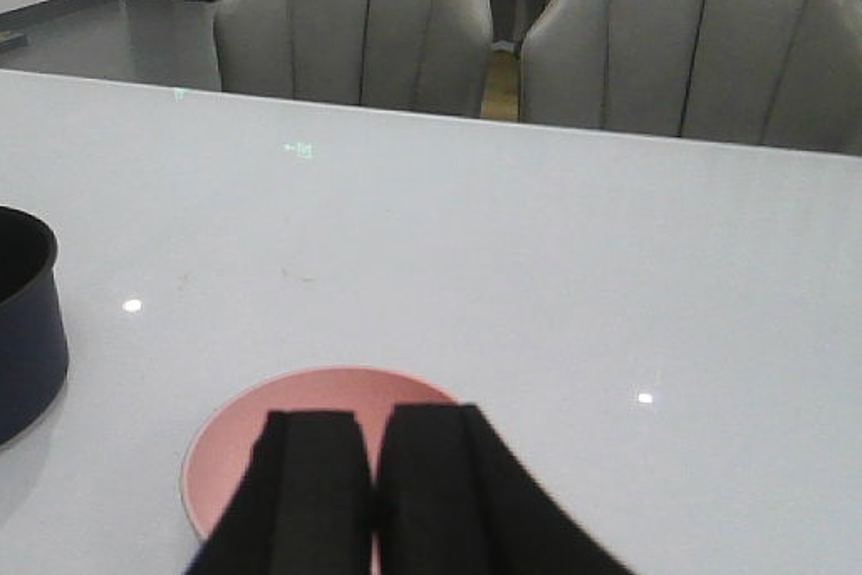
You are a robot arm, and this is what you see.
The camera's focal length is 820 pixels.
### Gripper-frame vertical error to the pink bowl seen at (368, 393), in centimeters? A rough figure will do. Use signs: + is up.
-14

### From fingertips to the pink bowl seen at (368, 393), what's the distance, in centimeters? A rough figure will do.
29

